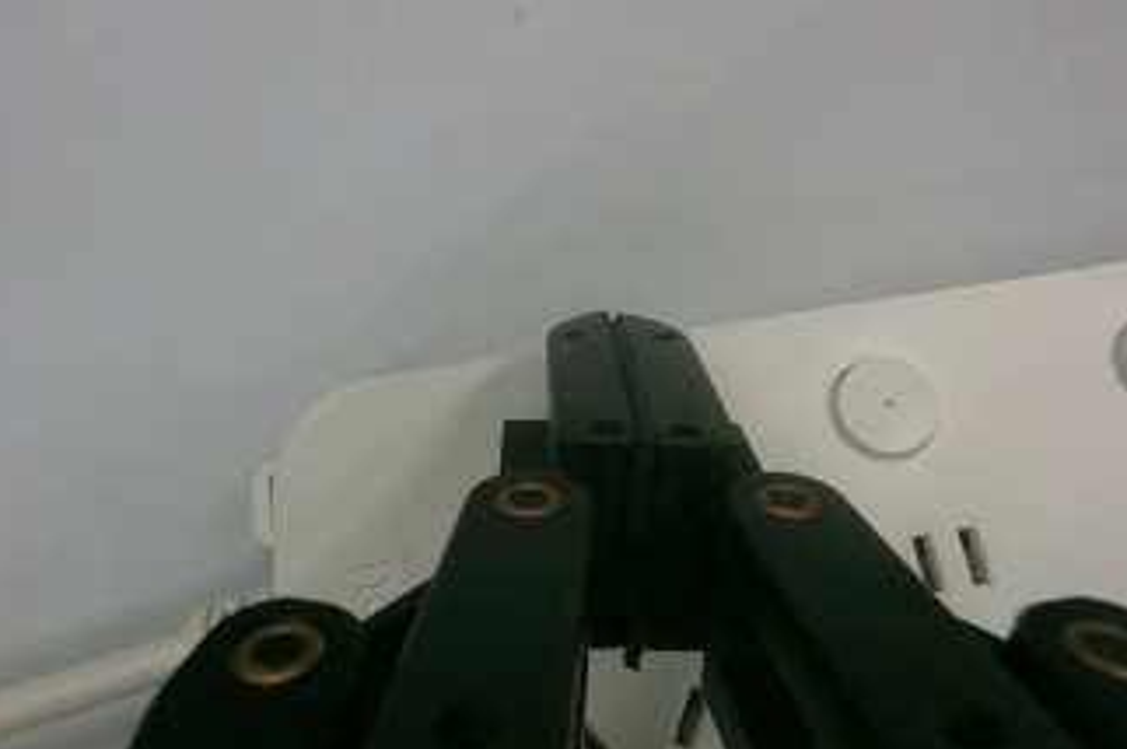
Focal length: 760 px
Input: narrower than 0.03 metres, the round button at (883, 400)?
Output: Yes
